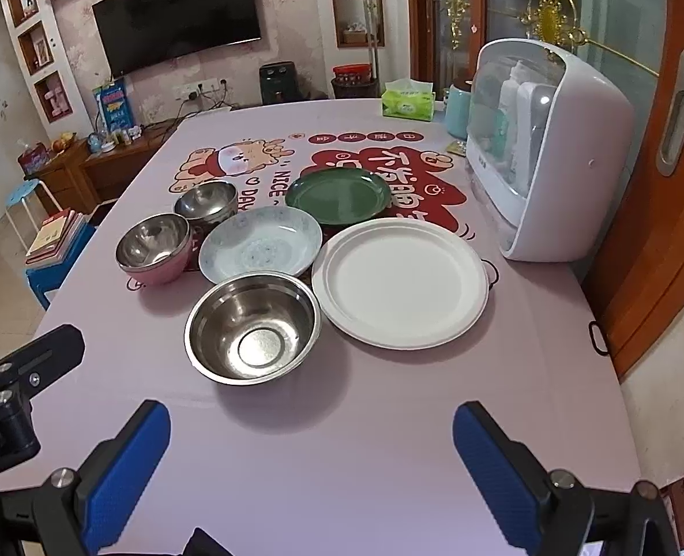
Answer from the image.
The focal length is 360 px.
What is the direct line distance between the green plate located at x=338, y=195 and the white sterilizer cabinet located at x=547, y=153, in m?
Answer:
0.359 m.
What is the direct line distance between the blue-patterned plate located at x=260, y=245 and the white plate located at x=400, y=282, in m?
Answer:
0.215 m.
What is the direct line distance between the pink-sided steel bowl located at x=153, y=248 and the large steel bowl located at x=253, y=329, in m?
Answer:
0.220 m.
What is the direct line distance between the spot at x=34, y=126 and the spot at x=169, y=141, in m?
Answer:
2.496 m.
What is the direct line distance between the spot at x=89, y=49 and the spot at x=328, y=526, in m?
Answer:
2.901 m.
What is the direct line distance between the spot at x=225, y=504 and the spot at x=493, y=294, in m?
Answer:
0.407 m.
